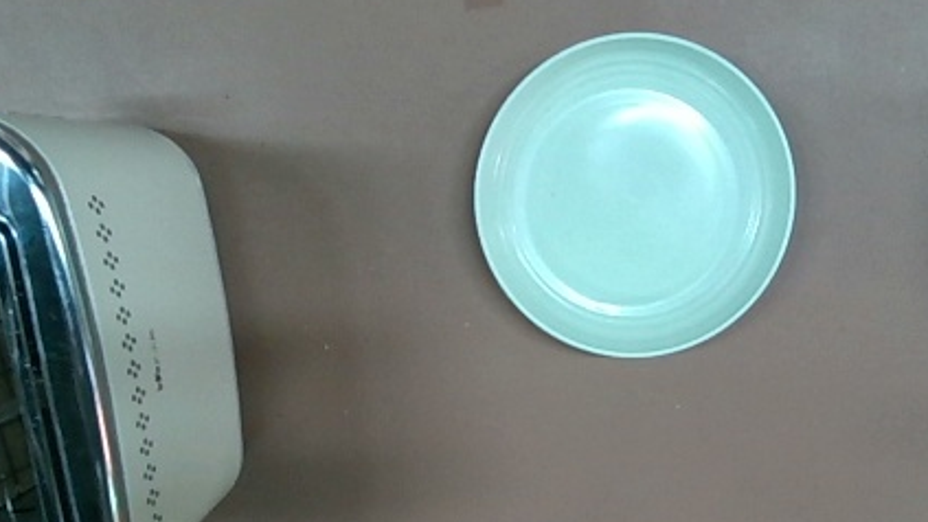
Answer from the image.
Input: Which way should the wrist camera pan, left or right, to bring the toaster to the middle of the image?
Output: left
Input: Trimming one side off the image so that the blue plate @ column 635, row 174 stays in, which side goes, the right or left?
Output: left
